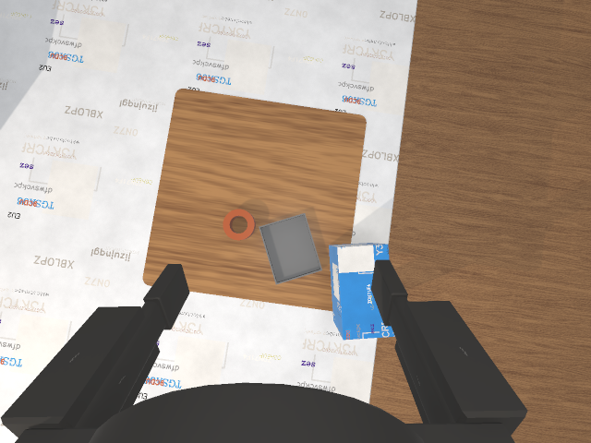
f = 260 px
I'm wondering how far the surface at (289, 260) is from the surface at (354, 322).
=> 15 cm
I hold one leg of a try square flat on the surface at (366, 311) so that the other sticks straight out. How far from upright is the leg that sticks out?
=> 0°
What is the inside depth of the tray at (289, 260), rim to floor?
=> 1 cm
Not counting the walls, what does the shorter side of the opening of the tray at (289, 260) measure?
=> 8 cm
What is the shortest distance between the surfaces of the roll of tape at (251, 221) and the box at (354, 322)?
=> 14 cm
